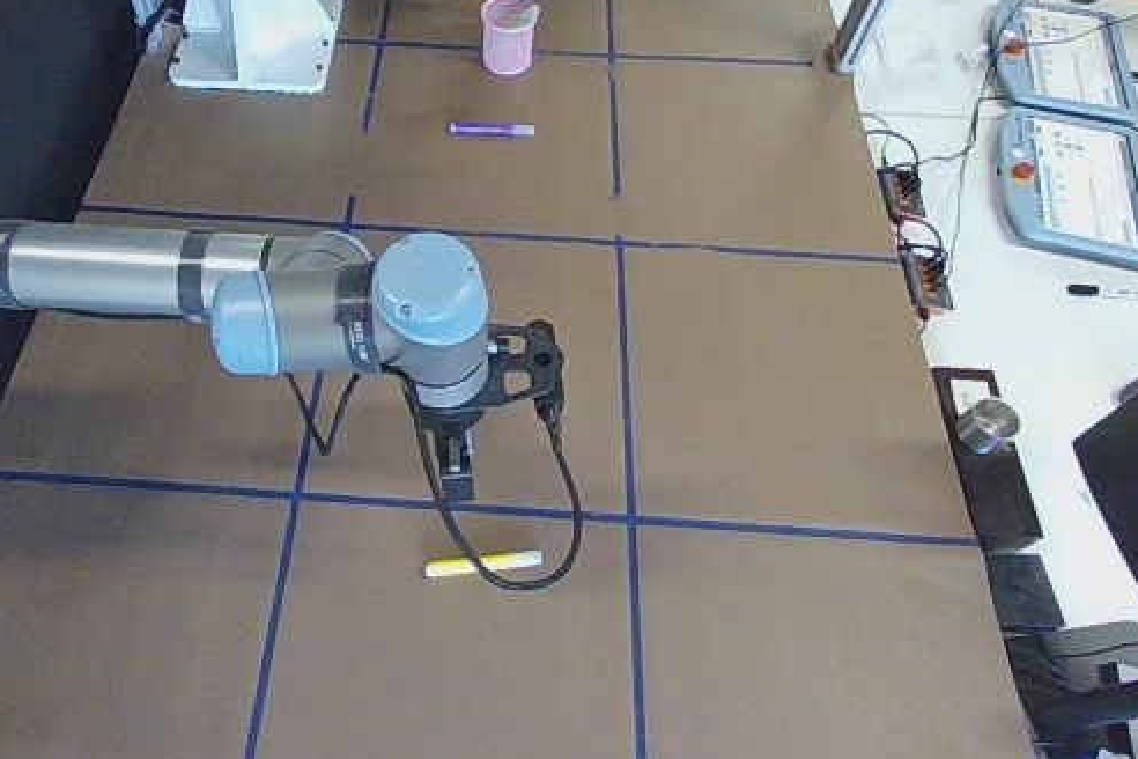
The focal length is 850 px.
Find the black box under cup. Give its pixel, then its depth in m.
(995, 487), 1.068 m
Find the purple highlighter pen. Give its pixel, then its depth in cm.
(459, 126), 136.0 cm
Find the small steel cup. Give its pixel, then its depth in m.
(986, 424), 1.084 m
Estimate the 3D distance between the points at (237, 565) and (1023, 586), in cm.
93.8
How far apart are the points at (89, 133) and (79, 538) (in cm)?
76.1
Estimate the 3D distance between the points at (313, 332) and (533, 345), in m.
0.206
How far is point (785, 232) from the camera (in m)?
1.251
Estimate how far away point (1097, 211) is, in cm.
136.8
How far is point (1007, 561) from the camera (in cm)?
105.1
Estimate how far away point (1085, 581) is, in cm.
106.4
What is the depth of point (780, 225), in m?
1.261
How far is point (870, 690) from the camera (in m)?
0.902
